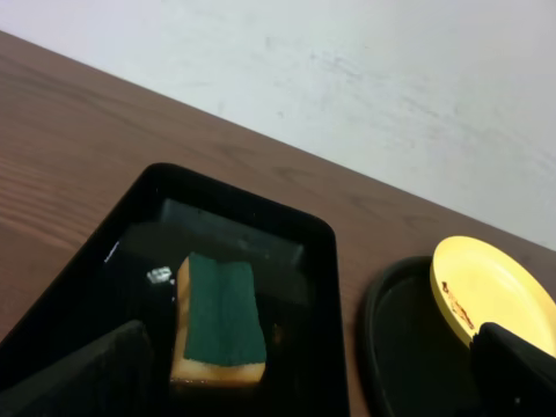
**As seen in the photo, which lies farther from the camera: the spot at 170,143 or the spot at 350,327?**
spot at 170,143

**how about the spot at 28,66, is it farther than 38 cm from the camera
Yes or no?**
Yes.

**So how far away from us is the spot at 382,80 in this picture, in cm?**
54.6

**How far does the spot at 403,302 lie from the point of view of this shot, in cm?**
38.7

**Which is the closer of the two, the spot at 436,85 or the spot at 11,153?**
spot at 11,153

